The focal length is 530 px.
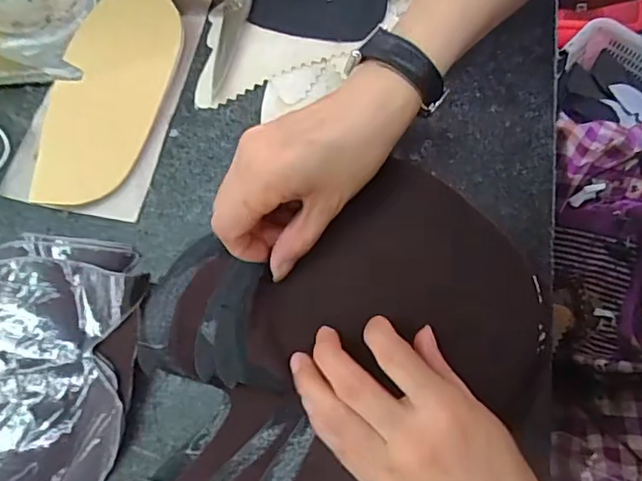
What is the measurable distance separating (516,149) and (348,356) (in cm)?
17.9

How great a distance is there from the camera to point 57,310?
1.115 ft

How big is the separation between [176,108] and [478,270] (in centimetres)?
23.6

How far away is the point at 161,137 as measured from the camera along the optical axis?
1.236 ft

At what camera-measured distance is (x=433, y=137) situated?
35.0 centimetres

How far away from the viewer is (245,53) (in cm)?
38.0

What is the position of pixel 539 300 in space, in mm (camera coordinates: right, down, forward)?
(127, 35, 295)

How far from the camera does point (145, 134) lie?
1.231 ft

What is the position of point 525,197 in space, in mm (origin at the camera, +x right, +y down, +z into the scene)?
(133, -28, 331)

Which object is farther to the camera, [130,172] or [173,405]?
[130,172]

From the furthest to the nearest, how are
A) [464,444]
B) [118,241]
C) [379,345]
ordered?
1. [118,241]
2. [379,345]
3. [464,444]

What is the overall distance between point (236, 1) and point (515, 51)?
201 millimetres

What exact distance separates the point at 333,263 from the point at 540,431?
0.290 meters

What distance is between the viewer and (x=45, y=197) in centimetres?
35.4

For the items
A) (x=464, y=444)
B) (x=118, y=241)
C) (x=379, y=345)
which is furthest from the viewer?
(x=118, y=241)

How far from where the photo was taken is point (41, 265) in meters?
0.344

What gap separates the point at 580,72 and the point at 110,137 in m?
1.034

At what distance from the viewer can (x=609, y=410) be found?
1.418 ft

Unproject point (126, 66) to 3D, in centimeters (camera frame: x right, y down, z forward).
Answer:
(-12.9, -11.7, 37.2)

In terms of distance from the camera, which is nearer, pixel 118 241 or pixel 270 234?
pixel 270 234

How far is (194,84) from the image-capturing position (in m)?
0.389

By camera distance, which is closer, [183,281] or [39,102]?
[183,281]
